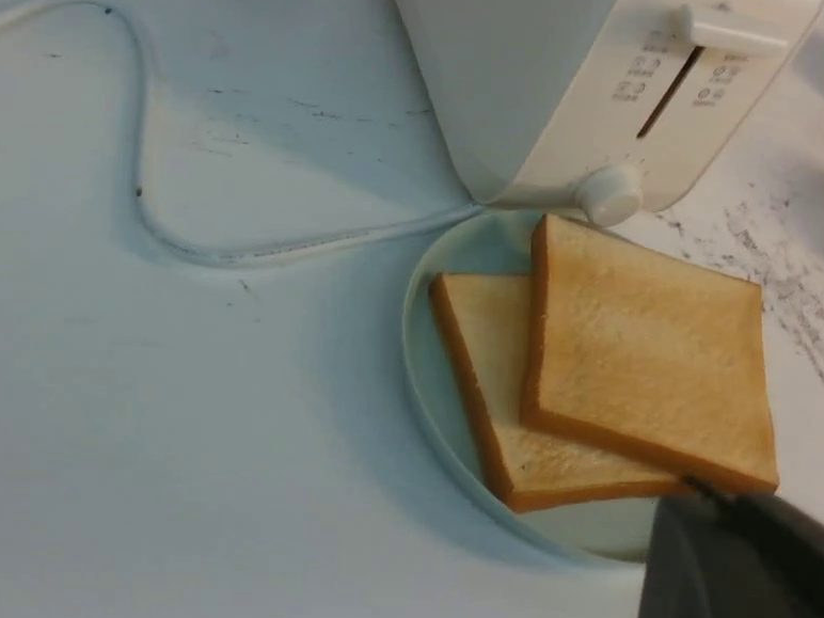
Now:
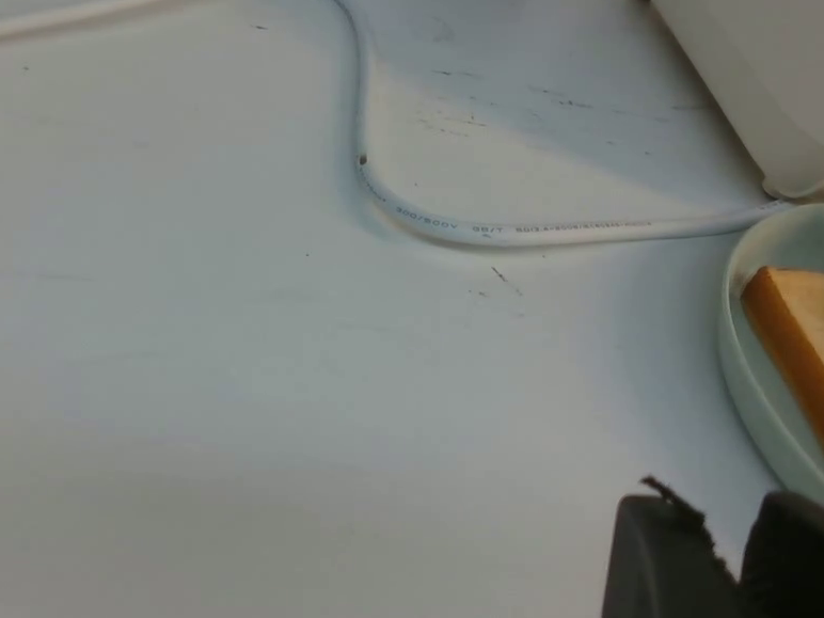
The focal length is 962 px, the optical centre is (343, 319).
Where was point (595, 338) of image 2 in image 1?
[312, 336]
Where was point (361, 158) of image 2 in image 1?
[137, 190]
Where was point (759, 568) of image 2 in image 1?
on the gripper
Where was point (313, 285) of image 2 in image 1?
[94, 310]
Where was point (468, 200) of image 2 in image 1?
[225, 219]
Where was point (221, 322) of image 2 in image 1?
[21, 349]
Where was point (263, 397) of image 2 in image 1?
[53, 409]
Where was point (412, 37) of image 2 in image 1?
[190, 55]
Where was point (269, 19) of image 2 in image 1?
[63, 47]
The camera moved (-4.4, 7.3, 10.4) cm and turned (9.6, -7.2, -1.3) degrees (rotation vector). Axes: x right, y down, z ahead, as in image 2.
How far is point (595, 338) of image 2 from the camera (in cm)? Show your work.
In image 1: (312, 336)
Lens distortion: small
Without the rotation = (312, 336) rotated by (-9.6, 7.2, 1.3) degrees = (432, 501)
Shift in x = 432 - 595 = -163 px
Pixels from centre = 432 - 343 = 89 px
Depth = (focal length × move right - pixels from centre × move ahead) / shift = (962 × (-4.4) - 89 × 10.4) / (-163) = (-4232.8 - 925.6) / (-163) = -5158.4 / (-163) = 31.6 cm
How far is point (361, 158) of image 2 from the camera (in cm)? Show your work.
In image 1: (137, 190)
Lens distortion: small
Without the rotation = (137, 190) rotated by (-9.6, 7.2, 1.3) degrees = (263, 350)
Shift in y = 350 - 158 = 192 px
Pixels from centre = 350 - 319 = 31 px
Depth = (focal length × move down - pixels from centre × move ahead) / shift = (962 × 7.3 - 31 × 10.4) / 192 = (7022.6 - 322.4) / 192 = 6700.2 / 192 = 34.9 cm
